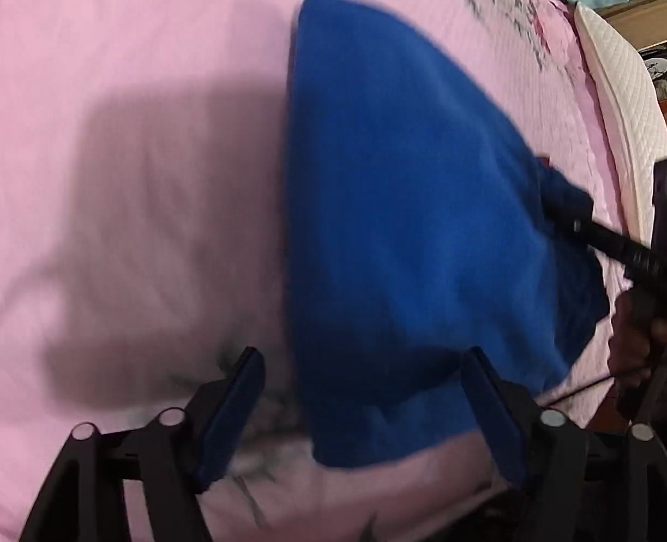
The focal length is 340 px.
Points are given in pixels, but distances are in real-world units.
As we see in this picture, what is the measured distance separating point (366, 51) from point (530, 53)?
0.355m

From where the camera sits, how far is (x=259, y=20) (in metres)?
0.132

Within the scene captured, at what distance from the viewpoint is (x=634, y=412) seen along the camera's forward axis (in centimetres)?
16.9

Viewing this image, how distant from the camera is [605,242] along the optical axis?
15.6 centimetres

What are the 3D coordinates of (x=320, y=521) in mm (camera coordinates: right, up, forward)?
(-8, -111, 120)

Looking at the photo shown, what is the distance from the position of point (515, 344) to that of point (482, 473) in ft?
0.359

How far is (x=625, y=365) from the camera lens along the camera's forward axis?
0.186 metres

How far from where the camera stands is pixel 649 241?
1.506 feet

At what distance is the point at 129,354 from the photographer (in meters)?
0.098

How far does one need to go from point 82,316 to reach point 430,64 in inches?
6.66

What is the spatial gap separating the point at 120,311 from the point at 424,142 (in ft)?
0.416

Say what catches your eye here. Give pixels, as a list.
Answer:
- bed (89, 81)

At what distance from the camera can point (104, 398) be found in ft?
0.297

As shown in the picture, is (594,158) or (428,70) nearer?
(428,70)

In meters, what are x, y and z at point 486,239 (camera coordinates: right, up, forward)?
(0.060, 0.012, 0.123)

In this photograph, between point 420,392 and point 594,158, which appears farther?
point 594,158

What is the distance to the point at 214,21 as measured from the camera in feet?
0.394
